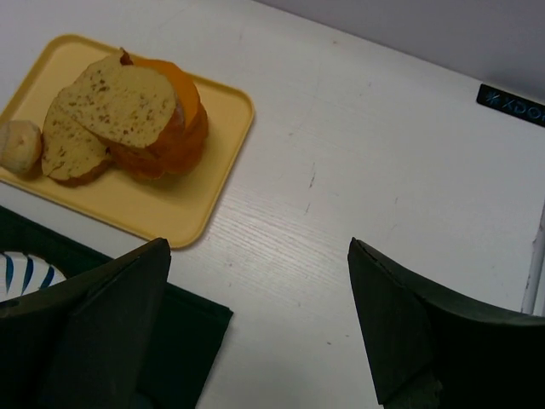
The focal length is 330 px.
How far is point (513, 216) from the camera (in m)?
0.407
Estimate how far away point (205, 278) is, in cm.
38.6
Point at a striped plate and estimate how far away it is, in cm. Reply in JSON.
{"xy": [29, 274], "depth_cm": 37.0}
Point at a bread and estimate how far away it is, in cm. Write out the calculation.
Location: (74, 158)
Endpoints: (43, 127), (93, 179)
Apparent size = √((93 − 43)² + (179 − 127)²) = 72 px
Physical size ≈ 9.0 cm
Depth = focal length × physical size ÷ apparent size = 330 × 9.0 ÷ 72 = 41.2 cm
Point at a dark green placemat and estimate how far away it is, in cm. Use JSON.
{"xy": [192, 323], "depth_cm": 35.3}
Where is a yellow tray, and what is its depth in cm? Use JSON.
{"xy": [171, 208], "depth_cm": 40.5}
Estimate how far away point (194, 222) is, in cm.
40.0
